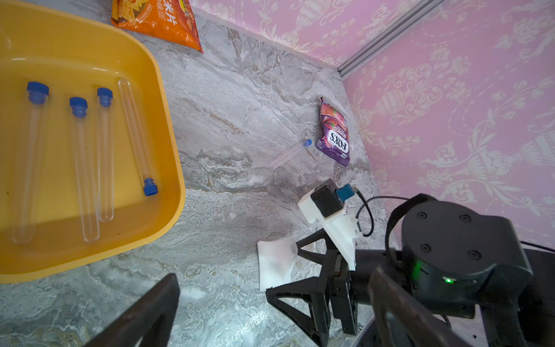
(1) Versus the white wipe, is the yellow tray at pixel column 68, row 52 further right or further left in the image? Answer in JSON.
Solution: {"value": "left"}
(2) In the displayed image, does the yellow tray at pixel column 68, row 52 lie down or up relative to the white wipe? Answer in JSON.
Solution: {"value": "up"}
(3) In terms of the image's left and right, which way does the blue cap at pixel column 151, row 188 go to reach the white wipe? Answer in JSON.
Solution: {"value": "right"}
(4) Would the gripper fingertips overshoot the yellow tray at pixel column 68, row 52 given a forward move of 0.3 meters? Answer in JSON.
Solution: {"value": true}
(5) Does the white wipe have to move farther from or closer to the camera to get to the yellow tray at pixel column 68, row 52? Answer in JSON.
Solution: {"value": "closer"}
(6) On screen, must the blue cap at pixel column 151, row 188 move down or up to reach the white wipe? Answer in JSON.
Solution: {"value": "down"}
